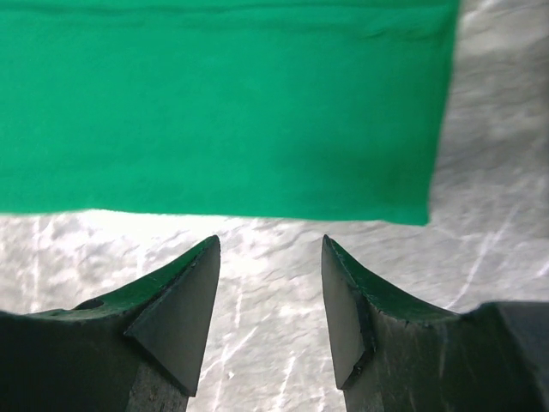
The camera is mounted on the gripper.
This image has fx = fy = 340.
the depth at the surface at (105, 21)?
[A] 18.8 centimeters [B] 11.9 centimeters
A
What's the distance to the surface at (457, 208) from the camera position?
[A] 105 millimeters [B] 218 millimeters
B
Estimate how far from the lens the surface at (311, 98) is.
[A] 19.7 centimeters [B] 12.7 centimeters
A
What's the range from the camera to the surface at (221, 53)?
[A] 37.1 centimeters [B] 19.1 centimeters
B
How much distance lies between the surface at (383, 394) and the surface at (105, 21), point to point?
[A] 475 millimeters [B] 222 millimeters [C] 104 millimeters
B
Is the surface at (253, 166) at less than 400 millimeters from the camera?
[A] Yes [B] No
A
